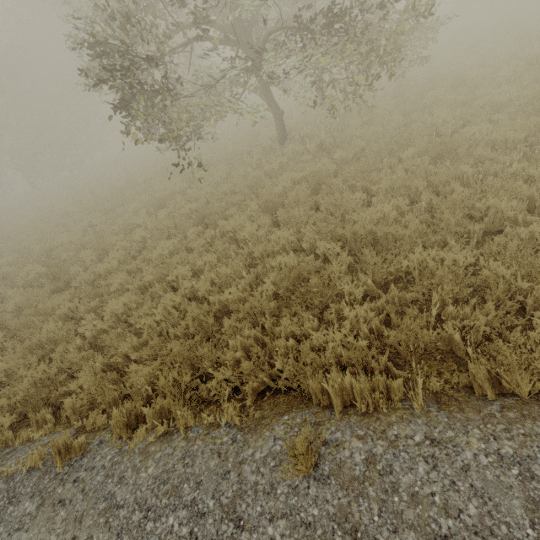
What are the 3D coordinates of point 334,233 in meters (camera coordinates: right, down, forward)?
(1.39, -0.79, 5.81)

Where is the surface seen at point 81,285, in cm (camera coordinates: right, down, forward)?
(-569, 47, 814)

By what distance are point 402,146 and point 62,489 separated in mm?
10186

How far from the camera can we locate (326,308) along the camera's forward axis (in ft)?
15.3

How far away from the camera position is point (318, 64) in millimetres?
7266

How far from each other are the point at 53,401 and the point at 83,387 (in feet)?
2.37

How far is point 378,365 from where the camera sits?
3.32m

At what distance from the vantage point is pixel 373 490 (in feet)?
7.46

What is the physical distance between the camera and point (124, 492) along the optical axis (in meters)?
2.90

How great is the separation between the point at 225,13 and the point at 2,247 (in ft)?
54.7

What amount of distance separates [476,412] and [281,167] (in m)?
9.34

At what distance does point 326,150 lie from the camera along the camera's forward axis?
1005 centimetres

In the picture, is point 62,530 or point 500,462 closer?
point 500,462

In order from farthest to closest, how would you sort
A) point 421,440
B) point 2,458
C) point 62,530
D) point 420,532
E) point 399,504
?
1. point 2,458
2. point 62,530
3. point 421,440
4. point 399,504
5. point 420,532

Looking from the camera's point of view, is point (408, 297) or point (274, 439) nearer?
point (274, 439)

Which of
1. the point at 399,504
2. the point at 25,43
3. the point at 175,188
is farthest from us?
the point at 25,43

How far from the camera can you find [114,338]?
5258 mm

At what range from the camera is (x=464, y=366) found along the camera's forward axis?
3262mm

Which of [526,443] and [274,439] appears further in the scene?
[274,439]

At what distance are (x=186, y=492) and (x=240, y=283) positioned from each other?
3332 mm

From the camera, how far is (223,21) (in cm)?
733

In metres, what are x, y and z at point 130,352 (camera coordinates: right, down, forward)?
(-2.54, 1.50, 4.92)
